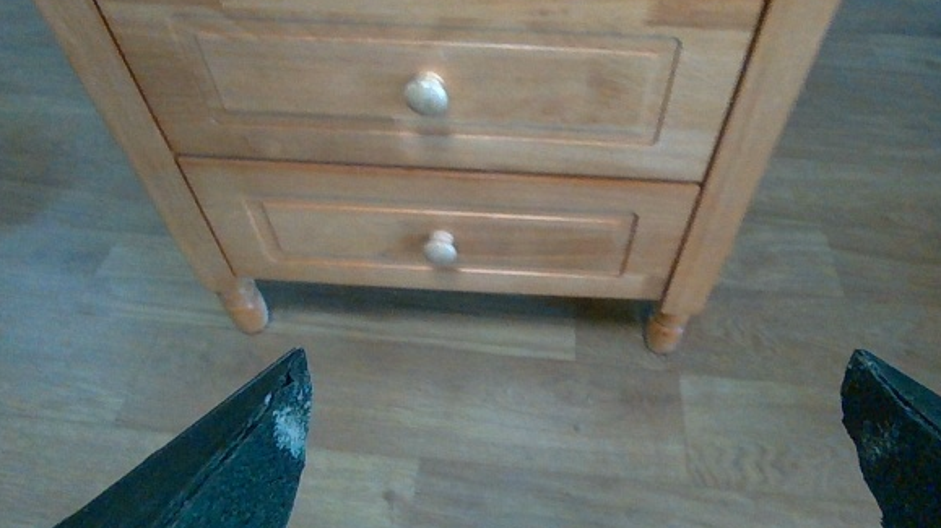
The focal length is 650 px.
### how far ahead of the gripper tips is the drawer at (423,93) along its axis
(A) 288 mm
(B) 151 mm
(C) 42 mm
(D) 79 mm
(A)

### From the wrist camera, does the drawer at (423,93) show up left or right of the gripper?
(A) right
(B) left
(B)

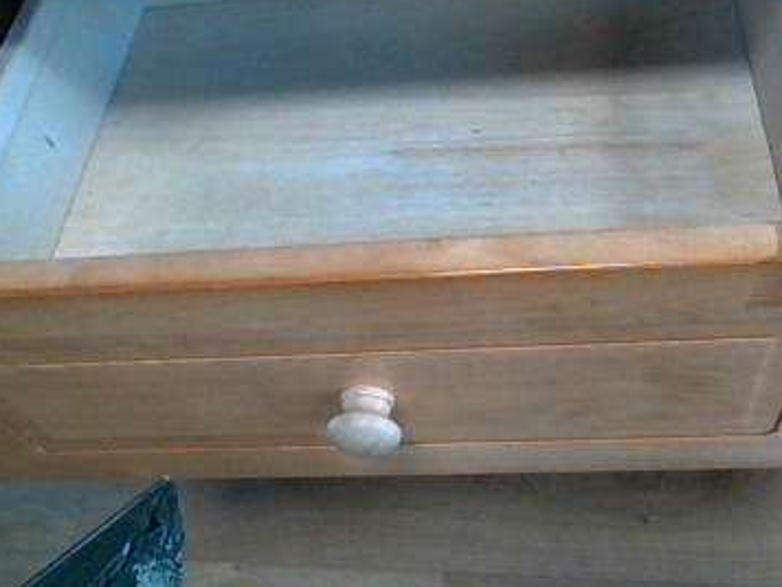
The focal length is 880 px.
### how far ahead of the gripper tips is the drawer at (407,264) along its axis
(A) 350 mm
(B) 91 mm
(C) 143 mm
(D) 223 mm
(C)

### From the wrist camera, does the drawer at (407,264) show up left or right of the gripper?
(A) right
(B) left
(B)

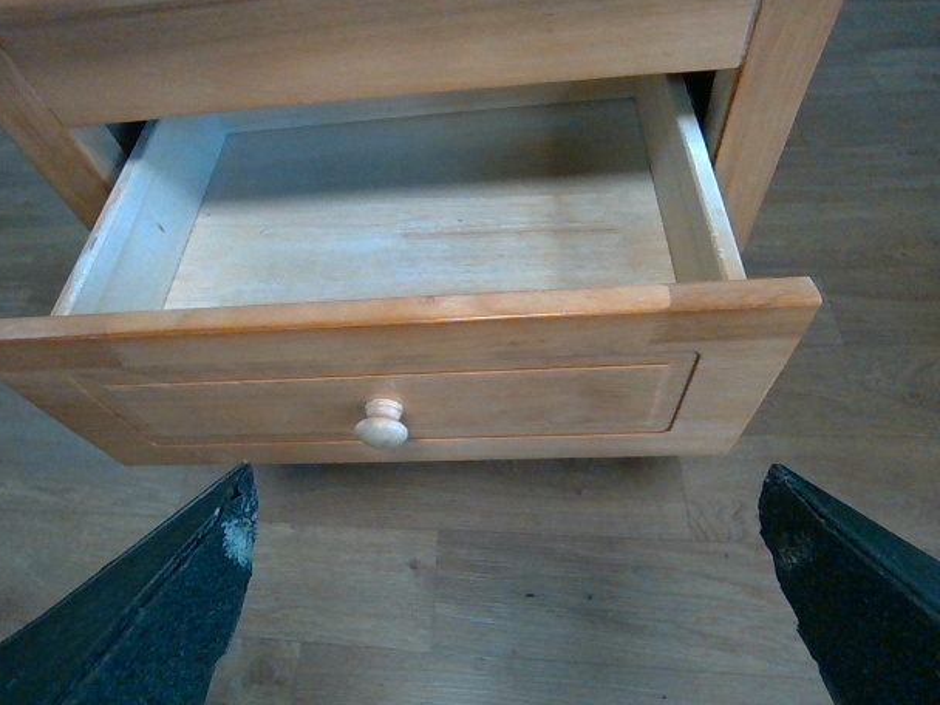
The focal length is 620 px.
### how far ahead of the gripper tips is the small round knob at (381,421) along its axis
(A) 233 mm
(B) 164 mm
(B)

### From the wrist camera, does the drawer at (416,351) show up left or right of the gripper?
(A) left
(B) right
(A)

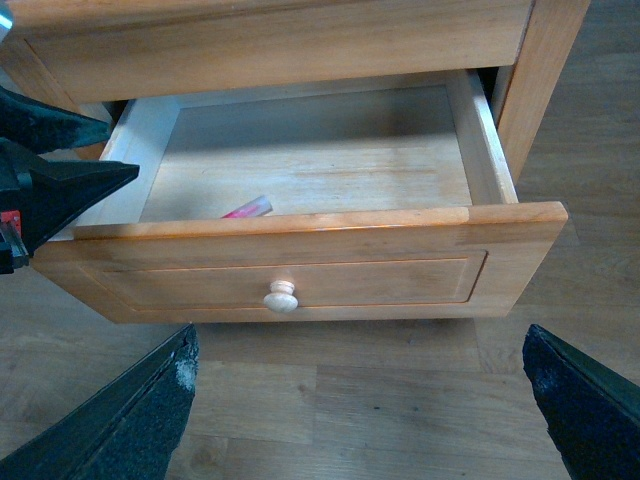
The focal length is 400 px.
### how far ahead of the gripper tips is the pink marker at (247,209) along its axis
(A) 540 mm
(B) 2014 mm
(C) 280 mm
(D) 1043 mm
(C)

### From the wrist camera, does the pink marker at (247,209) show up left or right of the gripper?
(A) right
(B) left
(B)

